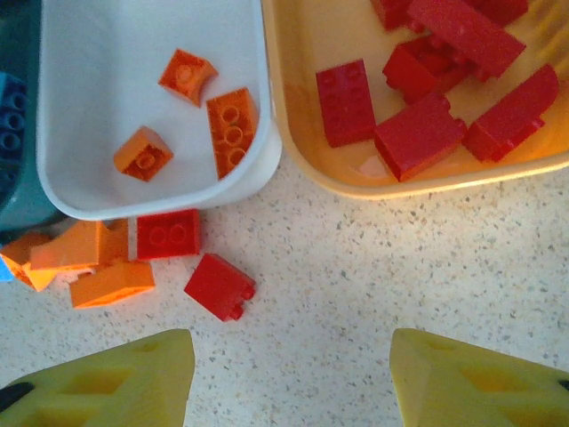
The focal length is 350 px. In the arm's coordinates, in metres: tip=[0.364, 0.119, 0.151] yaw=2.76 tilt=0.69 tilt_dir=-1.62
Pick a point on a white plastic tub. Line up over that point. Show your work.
White plastic tub: at (108, 49)
Where the gripper would land: (347, 309)
Gap right in the picture: about -0.190 m
Gap up in the picture: about 0.214 m
Picture right, in the arm's axes = (cos(yaw), sin(yaw)) = (cos(2.76), sin(2.76)) = (-0.928, 0.372)
Picture up, in the arm's axes = (-sin(yaw), cos(yaw)) = (-0.372, -0.928)
Move = gap right * picture right + gap up * picture up = -0.190 * (-0.928, 0.372) + 0.214 * (-0.372, -0.928) = (0.097, -0.269) m
Goal = tip + move = (0.364, 0.119) + (0.097, -0.269) = (0.461, -0.150) m
Distance to move = sqrt(0.097^2 + (-0.269)^2) = 0.286 m
Lined up to begin with (within 0.02 m)? 0.286 >= 0.02, so no
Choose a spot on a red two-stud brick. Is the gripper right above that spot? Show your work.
Red two-stud brick: at (218, 285)
Where the gripper would land: (347, 309)
Gap right in the picture: about -0.084 m
Gap up in the picture: about 0.016 m
Picture right, in the arm's axes = (cos(yaw), sin(yaw)) = (cos(2.76), sin(2.76)) = (-0.928, 0.372)
Picture up, in the arm's axes = (-sin(yaw), cos(yaw)) = (-0.372, -0.928)
Move = gap right * picture right + gap up * picture up = -0.084 * (-0.928, 0.372) + 0.016 * (-0.372, -0.928) = (0.072, -0.046) m
Goal = tip + move = (0.364, 0.119) + (0.072, -0.046) = (0.436, 0.073) m
Distance to move = sqrt(0.072^2 + (-0.046)^2) = 0.085 m
Lined up (within 0.02 m)? 0.085 >= 0.02, so no
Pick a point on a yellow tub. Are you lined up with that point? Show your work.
Yellow tub: at (315, 36)
Where the gripper would land: (347, 309)
Gap right in the picture: about -0.013 m
Gap up in the picture: about 0.192 m
Picture right, in the arm's axes = (cos(yaw), sin(yaw)) = (cos(2.76), sin(2.76)) = (-0.928, 0.372)
Picture up, in the arm's axes = (-sin(yaw), cos(yaw)) = (-0.372, -0.928)
Move = gap right * picture right + gap up * picture up = -0.013 * (-0.928, 0.372) + 0.192 * (-0.372, -0.928) = (-0.059, -0.183) m
Goal = tip + move = (0.364, 0.119) + (-0.059, -0.183) = (0.305, -0.064) m
Distance to move = sqrt((-0.059)^2 + (-0.183)^2) = 0.192 m
Lined up (within 0.02 m)? 0.192 >= 0.02, so no
